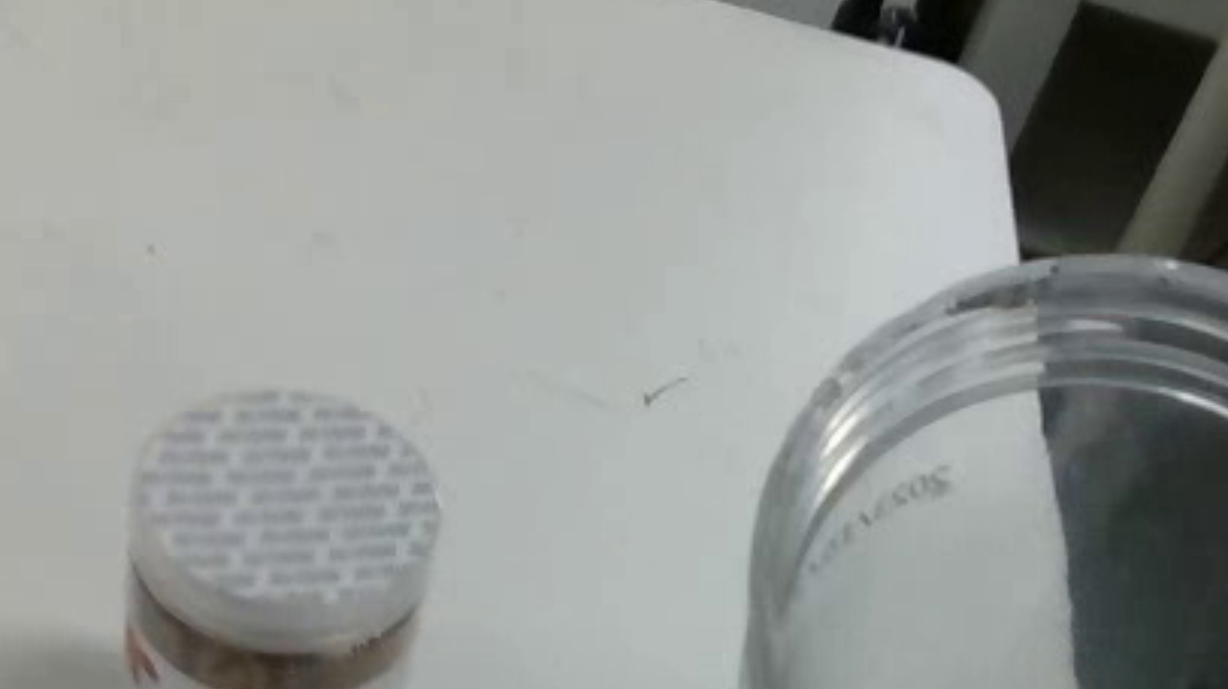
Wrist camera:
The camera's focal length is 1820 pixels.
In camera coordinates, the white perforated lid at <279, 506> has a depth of 0.39 m.
